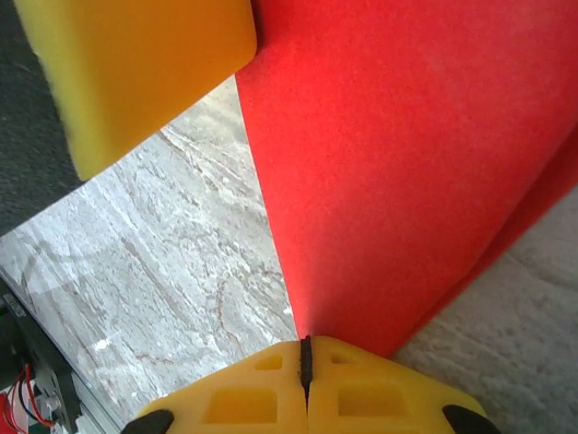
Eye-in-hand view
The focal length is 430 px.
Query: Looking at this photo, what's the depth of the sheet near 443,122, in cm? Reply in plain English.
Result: The distance between the lens and the sheet near 443,122 is 5.8 cm.
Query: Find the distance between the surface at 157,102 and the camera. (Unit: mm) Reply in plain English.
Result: The camera is separated from the surface at 157,102 by 60 mm.
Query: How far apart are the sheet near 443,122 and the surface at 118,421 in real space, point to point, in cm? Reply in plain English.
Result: distance from the sheet near 443,122 to the surface at 118,421 is roughly 26.0 cm
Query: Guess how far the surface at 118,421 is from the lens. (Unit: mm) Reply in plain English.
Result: The range from the camera to the surface at 118,421 is 250 mm.
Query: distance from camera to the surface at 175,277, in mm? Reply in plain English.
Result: Seen from the camera, the surface at 175,277 lies at a depth of 136 mm.
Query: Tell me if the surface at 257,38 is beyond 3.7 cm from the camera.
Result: yes
